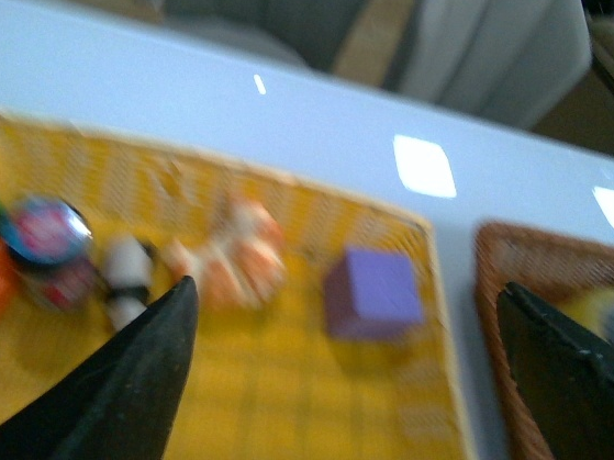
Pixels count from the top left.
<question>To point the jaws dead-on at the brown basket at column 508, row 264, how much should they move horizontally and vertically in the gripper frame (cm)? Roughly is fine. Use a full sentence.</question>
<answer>It's 21 cm right and 22 cm down in the gripper's frame.</answer>
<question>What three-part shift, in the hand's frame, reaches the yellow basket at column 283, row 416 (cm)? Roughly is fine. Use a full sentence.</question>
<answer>The fingertips need to go 2 cm left, 23 cm down and 12 cm forward.</answer>
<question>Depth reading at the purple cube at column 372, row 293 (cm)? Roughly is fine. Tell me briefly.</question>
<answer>I'd say 34 cm.</answer>
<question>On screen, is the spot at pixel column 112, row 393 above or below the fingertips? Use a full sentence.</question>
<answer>In the photo, the spot at pixel column 112, row 393 is below the fingertips.</answer>
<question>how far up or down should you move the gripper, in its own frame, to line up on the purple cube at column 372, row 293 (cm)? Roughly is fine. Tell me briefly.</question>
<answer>The gripper should go 16 cm down.</answer>
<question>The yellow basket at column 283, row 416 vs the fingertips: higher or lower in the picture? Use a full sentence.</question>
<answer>The yellow basket at column 283, row 416 is lower in the picture.</answer>
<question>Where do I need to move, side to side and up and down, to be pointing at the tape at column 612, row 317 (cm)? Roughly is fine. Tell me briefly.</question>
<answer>Jog 27 cm right and 22 cm down.</answer>
